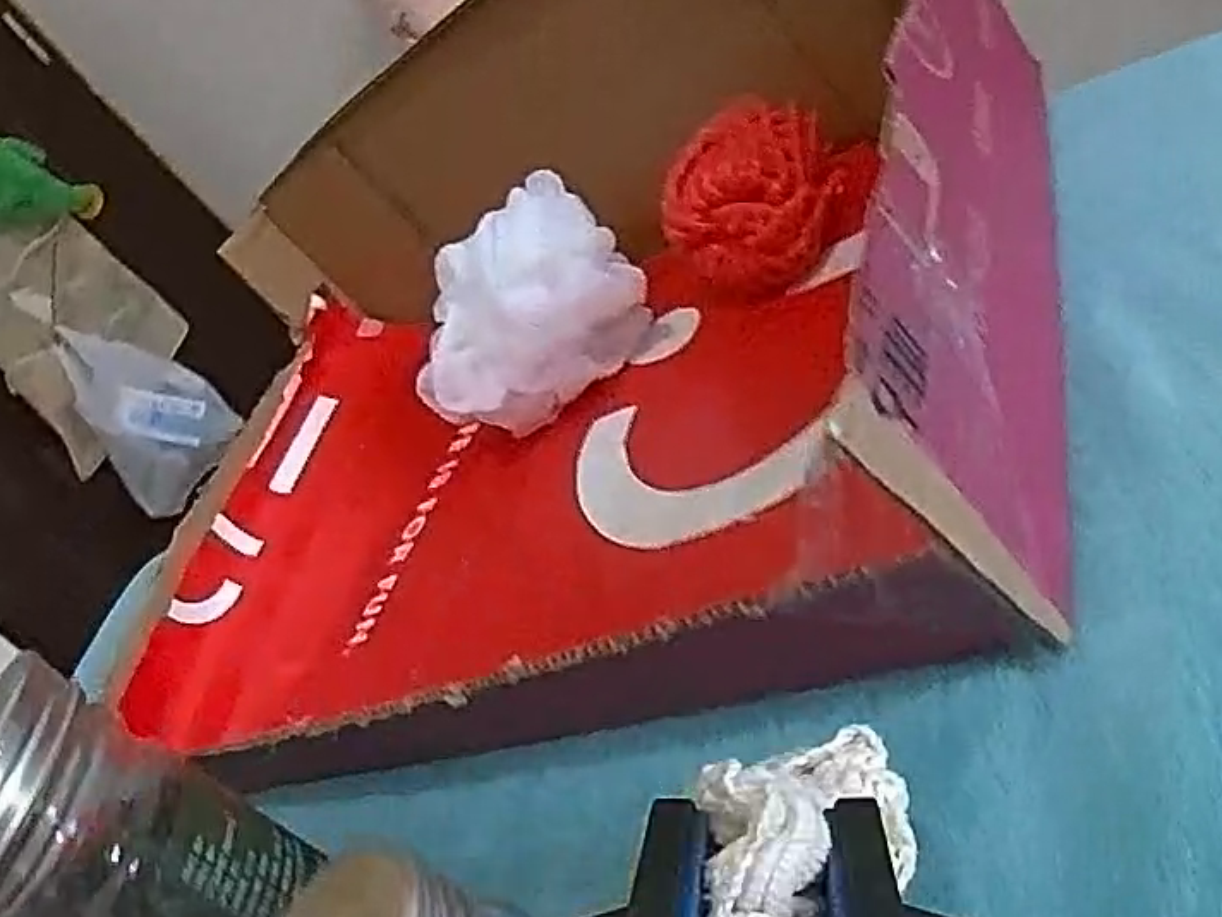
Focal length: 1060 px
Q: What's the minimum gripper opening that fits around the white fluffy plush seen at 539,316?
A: I'd estimate 9.0 cm.
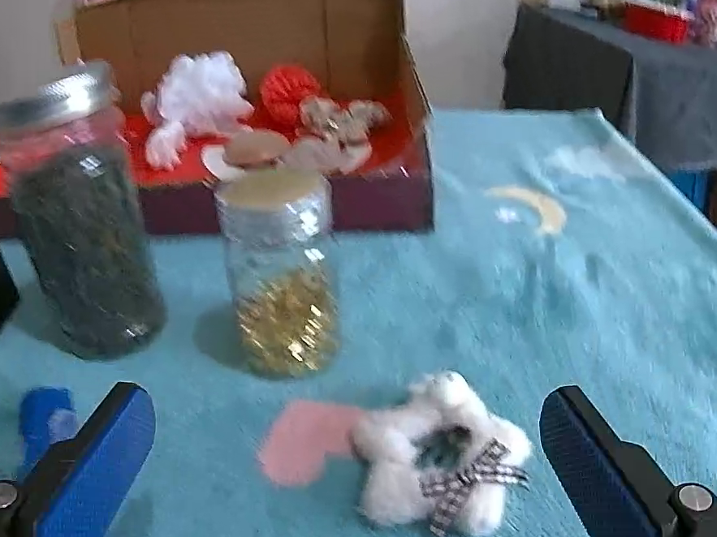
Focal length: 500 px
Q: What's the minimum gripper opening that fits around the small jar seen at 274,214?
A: I'd estimate 4.0 cm.
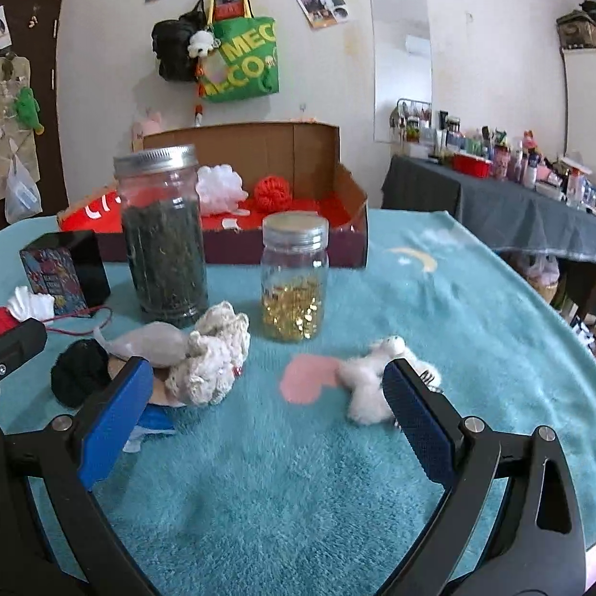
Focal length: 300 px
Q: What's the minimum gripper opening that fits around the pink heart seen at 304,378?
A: I'd estimate 3.3 cm.
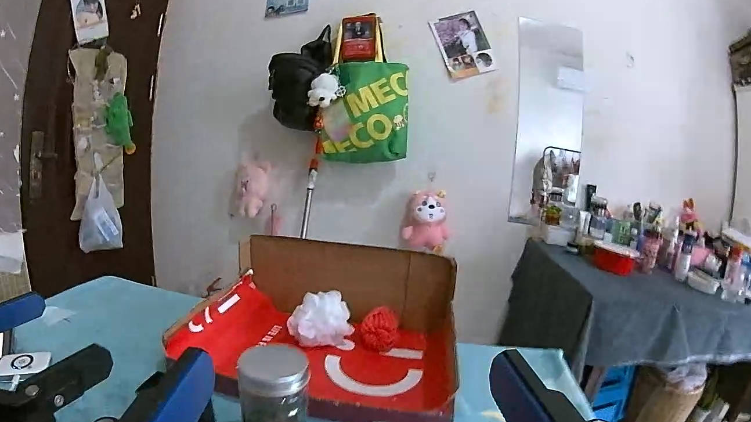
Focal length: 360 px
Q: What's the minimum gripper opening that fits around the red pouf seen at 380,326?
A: I'd estimate 5.9 cm.
